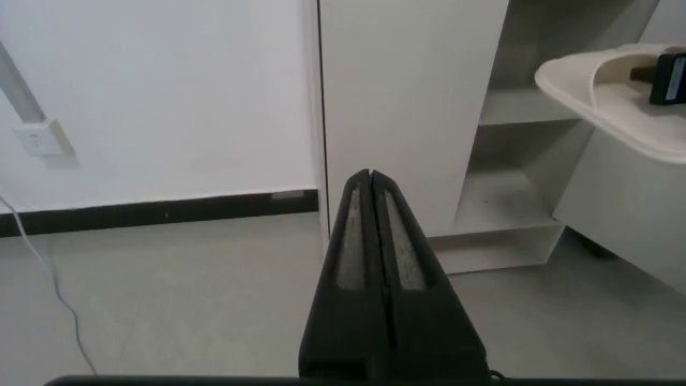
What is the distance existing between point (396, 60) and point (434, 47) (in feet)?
0.16

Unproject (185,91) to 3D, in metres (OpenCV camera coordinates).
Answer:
(-0.280, -0.189, 0.628)

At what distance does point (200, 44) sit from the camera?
0.59 meters

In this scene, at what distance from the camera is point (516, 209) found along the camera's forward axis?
651 mm

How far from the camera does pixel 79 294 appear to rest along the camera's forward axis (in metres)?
0.65

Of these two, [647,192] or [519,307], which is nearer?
[647,192]

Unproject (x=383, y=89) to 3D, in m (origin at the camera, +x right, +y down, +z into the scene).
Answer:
(0.052, -0.131, 0.428)

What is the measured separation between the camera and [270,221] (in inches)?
30.19

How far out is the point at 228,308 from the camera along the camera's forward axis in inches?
24.93

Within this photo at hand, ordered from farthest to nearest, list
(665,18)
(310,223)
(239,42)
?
(310,223) → (239,42) → (665,18)

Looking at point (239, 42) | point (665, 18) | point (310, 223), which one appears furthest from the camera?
point (310, 223)

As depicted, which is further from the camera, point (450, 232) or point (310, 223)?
point (310, 223)

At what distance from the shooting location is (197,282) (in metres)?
0.67

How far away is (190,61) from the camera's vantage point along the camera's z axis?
602 mm

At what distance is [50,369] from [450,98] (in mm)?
741

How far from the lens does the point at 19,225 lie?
720 mm

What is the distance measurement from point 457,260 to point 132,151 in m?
0.68

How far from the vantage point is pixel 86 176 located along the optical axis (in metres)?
0.69

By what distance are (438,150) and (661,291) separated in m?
0.57

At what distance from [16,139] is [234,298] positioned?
19.43 inches

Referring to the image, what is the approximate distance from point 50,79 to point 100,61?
93mm

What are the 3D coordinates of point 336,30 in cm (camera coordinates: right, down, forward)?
(-0.6, -18.1, 37.9)

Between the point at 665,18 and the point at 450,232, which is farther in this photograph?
the point at 450,232
